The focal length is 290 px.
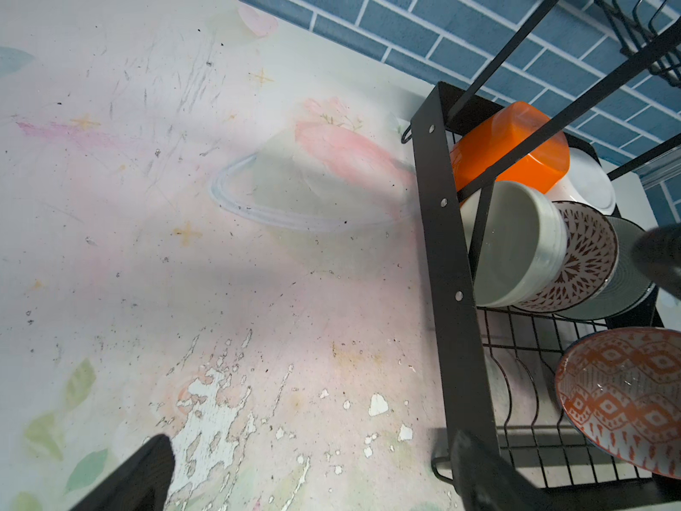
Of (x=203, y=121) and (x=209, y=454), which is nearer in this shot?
(x=209, y=454)

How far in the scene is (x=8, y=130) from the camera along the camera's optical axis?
0.222 m

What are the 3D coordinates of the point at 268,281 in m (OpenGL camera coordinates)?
(-0.070, -0.024, -0.265)

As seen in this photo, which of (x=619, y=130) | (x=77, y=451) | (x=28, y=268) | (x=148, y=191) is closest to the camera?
(x=77, y=451)

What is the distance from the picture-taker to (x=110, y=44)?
0.291 meters

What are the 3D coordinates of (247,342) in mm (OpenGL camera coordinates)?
(-81, -71, -238)

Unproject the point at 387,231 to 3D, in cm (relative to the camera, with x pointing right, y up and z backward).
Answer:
(5.3, 2.4, -34.5)

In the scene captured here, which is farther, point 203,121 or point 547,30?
point 547,30

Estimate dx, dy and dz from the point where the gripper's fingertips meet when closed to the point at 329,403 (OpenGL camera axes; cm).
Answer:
(-0.1, -6.8, -15.6)

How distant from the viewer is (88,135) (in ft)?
0.813

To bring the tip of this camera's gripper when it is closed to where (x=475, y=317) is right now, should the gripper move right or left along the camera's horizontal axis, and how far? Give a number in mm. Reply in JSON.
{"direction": "right", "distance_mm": 122}

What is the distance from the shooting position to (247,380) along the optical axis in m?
0.227

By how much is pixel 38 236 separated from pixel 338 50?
417 millimetres

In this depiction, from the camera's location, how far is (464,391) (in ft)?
0.817

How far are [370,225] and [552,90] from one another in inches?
17.15

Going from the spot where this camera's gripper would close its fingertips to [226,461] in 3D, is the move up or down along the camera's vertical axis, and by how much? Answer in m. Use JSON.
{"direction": "down", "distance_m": 0.090}

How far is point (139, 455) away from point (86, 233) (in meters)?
0.224

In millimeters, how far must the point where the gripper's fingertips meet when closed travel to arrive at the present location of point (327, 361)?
173

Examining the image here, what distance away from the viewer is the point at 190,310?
22.9cm

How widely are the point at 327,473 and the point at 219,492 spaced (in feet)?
0.279

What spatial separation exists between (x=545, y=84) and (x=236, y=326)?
60.6cm

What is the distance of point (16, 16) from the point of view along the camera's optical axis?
0.262 meters

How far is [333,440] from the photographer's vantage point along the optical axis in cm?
23.8

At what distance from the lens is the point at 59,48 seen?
26.7cm

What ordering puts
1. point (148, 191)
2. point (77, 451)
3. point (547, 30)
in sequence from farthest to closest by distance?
point (547, 30) → point (148, 191) → point (77, 451)

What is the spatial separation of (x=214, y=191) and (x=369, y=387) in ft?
0.764

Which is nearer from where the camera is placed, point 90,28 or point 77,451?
point 77,451
